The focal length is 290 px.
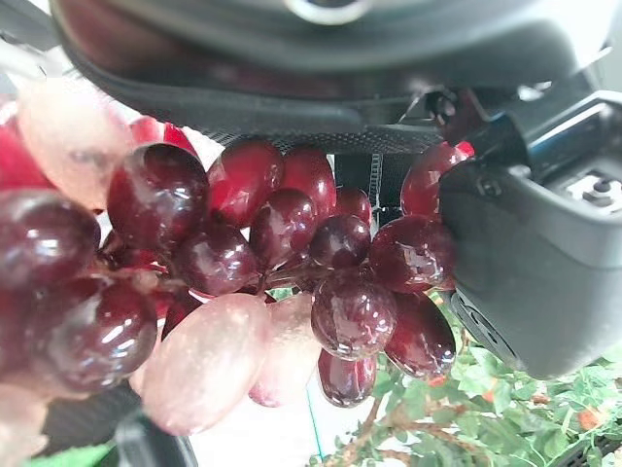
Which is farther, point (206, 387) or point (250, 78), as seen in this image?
point (206, 387)

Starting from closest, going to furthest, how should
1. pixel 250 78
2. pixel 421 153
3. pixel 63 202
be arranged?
pixel 250 78 → pixel 63 202 → pixel 421 153

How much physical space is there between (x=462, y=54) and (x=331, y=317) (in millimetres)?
59

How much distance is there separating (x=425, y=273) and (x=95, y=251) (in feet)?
0.282

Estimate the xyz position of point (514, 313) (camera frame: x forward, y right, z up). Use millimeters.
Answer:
(68, 44, -16)

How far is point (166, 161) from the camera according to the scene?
0.073 m

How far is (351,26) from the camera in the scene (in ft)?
0.135

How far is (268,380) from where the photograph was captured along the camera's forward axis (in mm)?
82

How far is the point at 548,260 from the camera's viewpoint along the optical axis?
55 millimetres

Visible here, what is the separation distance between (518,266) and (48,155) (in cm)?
11.9

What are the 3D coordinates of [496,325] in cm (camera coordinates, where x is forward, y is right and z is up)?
(7.5, 4.4, -2.1)

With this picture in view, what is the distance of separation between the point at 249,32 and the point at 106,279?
0.206ft

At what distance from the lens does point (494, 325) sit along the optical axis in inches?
2.98

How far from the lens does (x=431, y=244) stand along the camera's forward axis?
0.074 m

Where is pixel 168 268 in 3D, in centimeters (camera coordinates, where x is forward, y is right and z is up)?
(8.0, -4.2, -0.7)

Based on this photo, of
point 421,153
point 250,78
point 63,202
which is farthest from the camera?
point 421,153

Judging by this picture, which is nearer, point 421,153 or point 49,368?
point 49,368

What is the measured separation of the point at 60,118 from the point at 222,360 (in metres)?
0.078

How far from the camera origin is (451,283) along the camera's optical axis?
81 mm

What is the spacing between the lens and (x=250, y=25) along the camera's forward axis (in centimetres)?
4.1

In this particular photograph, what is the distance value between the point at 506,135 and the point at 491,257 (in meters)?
0.026

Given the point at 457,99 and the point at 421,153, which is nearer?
the point at 457,99

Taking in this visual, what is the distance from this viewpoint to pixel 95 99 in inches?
3.27
